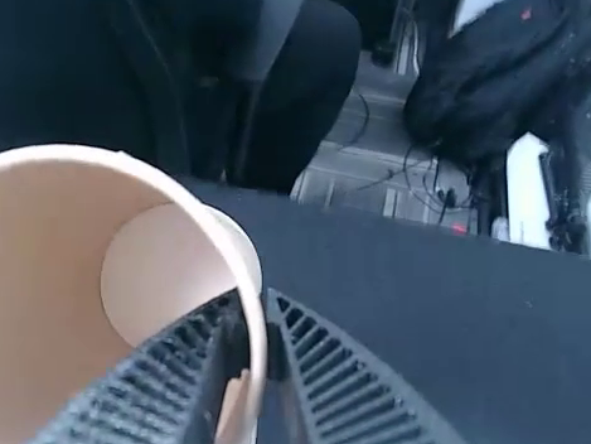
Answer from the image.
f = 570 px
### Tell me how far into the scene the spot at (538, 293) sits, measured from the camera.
around 417 mm

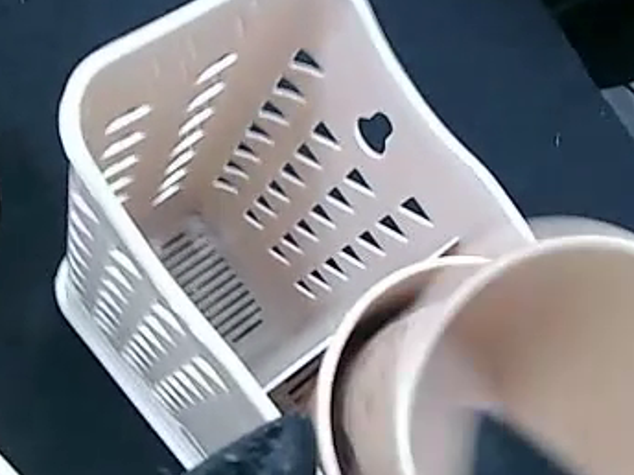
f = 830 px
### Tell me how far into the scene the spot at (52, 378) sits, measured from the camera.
around 301 mm

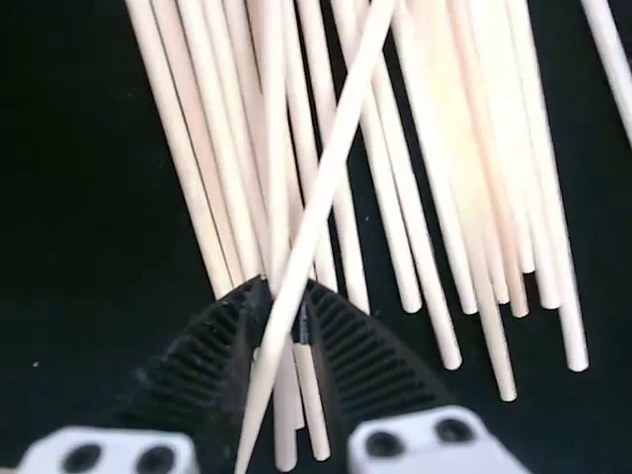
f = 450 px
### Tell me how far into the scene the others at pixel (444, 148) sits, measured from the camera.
around 136 mm

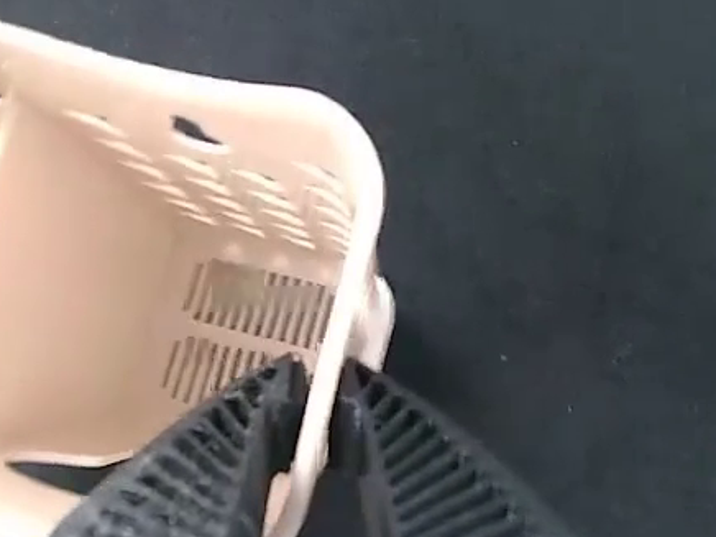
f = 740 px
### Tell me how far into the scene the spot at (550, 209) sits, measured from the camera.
around 267 mm

